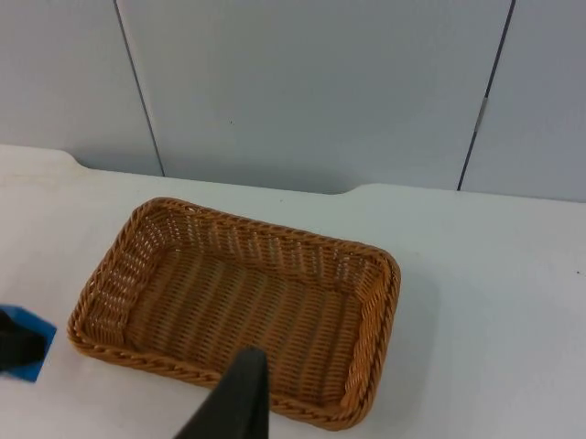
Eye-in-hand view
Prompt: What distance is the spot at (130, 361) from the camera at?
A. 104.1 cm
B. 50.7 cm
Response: B

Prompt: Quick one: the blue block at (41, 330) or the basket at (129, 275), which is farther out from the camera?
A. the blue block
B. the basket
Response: B

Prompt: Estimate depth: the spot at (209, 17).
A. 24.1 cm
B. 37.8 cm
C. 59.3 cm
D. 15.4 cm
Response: C

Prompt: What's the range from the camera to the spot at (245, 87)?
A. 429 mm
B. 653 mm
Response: B

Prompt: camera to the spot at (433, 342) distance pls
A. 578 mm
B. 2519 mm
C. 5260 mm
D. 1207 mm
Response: A

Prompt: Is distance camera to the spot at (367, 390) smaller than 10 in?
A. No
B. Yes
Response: A

